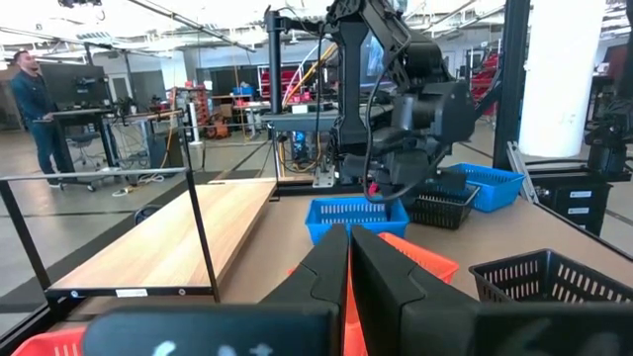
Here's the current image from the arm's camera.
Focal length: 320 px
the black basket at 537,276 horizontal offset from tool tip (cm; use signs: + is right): +24
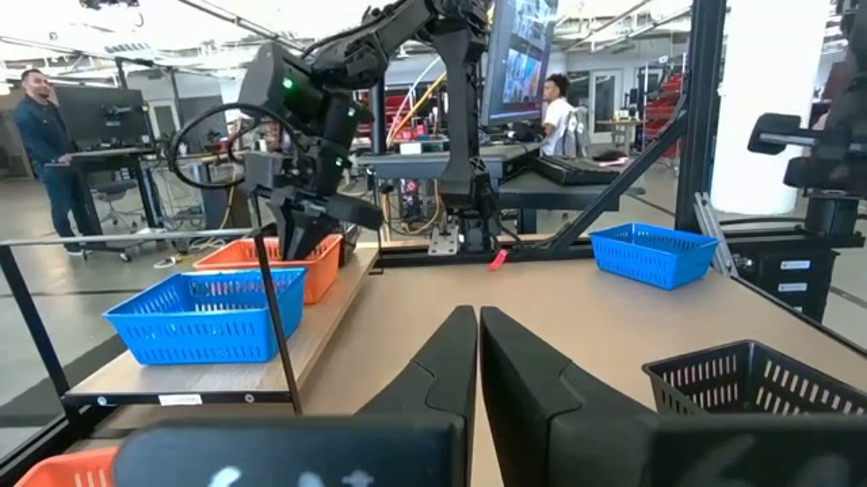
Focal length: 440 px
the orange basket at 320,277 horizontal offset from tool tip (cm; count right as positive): -15
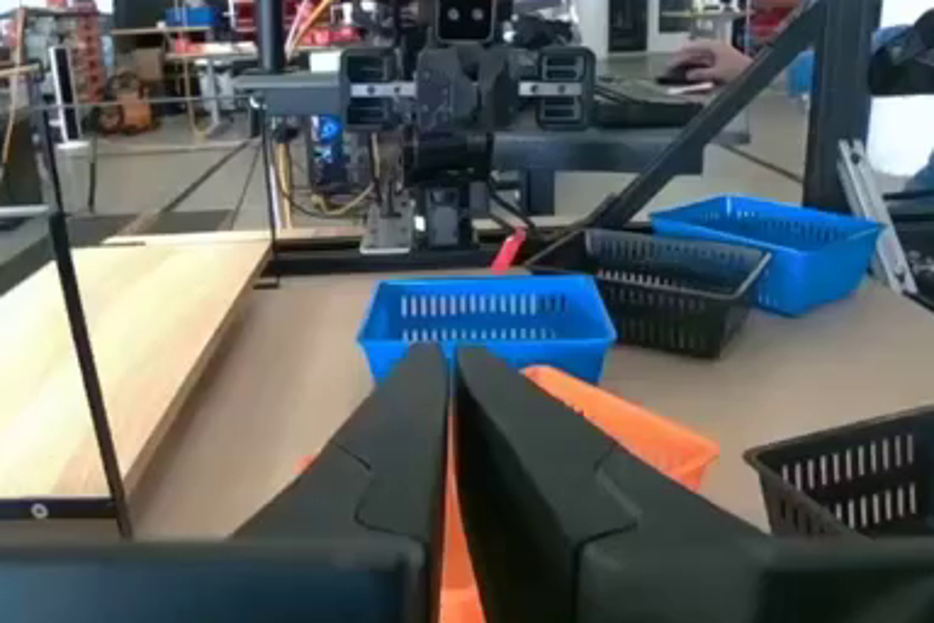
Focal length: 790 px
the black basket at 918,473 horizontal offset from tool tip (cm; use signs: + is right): +24
